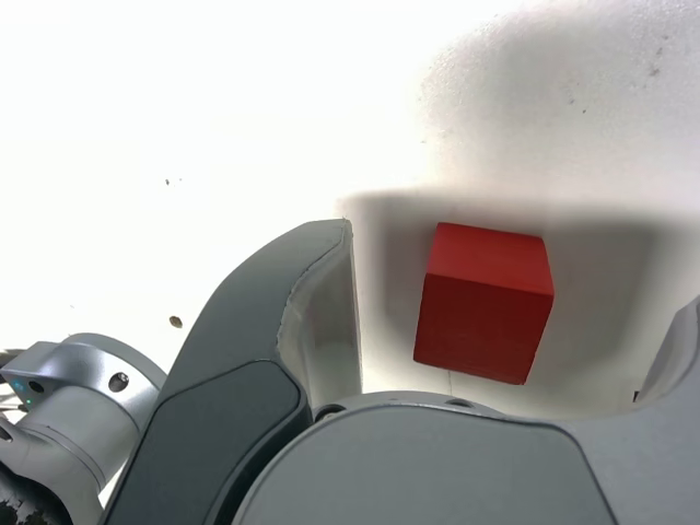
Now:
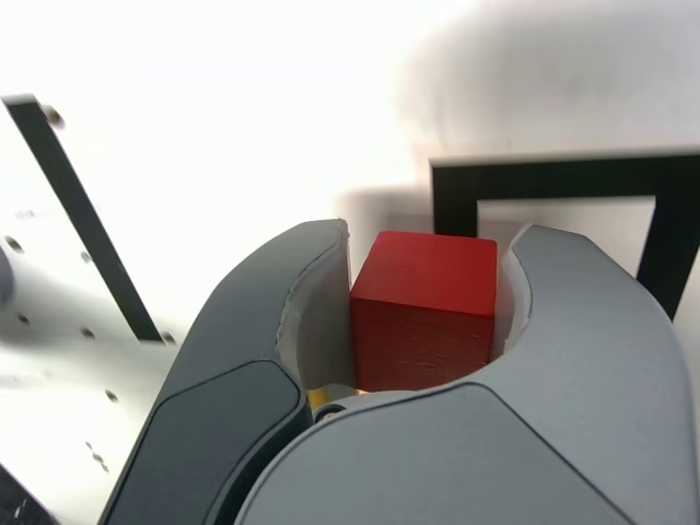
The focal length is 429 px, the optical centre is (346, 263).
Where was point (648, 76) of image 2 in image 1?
out of view
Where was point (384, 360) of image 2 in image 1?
moved
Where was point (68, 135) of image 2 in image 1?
hidden
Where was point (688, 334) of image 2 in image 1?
out of view
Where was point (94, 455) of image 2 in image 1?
out of view
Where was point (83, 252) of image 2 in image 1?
hidden
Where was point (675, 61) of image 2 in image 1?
out of view
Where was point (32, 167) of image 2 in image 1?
hidden
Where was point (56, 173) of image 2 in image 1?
hidden
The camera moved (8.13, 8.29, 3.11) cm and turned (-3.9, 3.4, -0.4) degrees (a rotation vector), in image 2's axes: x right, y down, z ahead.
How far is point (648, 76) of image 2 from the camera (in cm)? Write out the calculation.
Match in image 1: out of view, so can't triangulate
Depth by eye ≈ 13.2 cm
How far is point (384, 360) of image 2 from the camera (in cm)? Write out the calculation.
Match in image 1: it moved, so can't triangulate
Depth by eye ≈ 12.3 cm
